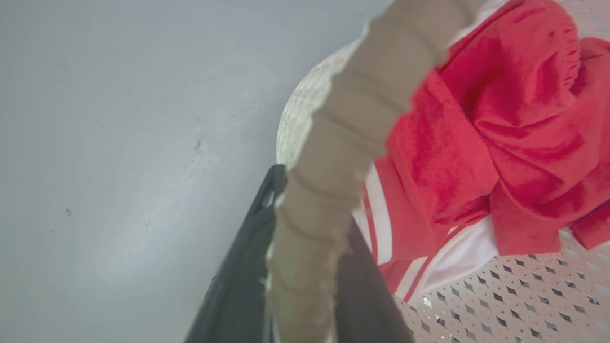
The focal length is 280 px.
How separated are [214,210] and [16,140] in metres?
0.322

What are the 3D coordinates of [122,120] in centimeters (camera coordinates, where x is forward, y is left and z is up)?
(41.7, 28.1, 7.8)

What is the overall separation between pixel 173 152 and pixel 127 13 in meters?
0.221

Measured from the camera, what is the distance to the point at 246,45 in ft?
1.384

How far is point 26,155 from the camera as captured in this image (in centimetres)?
41.2

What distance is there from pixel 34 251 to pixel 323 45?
0.559 m

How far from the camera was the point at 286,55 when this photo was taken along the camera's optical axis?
0.428m

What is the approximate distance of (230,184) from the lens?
0.455m

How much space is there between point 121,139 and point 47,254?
8.62 inches

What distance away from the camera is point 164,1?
39.9cm

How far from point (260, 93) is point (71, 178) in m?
0.319

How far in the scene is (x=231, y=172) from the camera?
451 millimetres

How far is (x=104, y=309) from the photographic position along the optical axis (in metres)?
0.458

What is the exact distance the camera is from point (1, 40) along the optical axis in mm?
387

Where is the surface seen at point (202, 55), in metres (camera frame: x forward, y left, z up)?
(0.417, 0.159, 0.180)

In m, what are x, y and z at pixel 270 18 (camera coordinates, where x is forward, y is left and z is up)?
(0.417, 0.054, 0.240)

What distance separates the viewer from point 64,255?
434mm

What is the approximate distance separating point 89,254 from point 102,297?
77 mm
